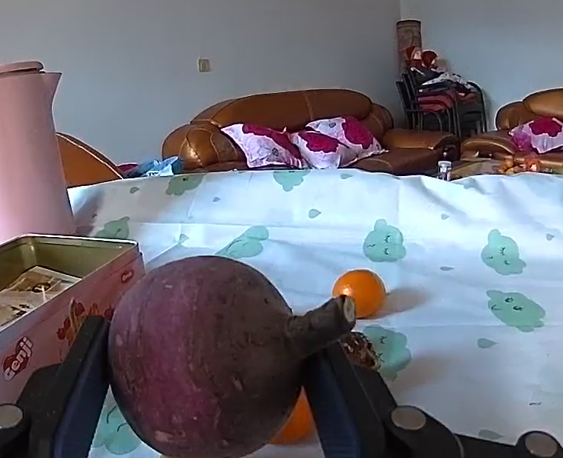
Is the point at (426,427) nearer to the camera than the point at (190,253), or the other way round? the point at (426,427)
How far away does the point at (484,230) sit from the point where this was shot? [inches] about 17.4 inches
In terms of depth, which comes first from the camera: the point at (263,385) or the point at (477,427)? the point at (263,385)
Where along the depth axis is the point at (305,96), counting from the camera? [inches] about 134.7 inches
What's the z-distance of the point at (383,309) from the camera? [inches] about 13.6 inches
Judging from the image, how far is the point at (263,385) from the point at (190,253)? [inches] about 16.0 inches
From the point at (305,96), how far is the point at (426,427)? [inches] about 137.8 inches
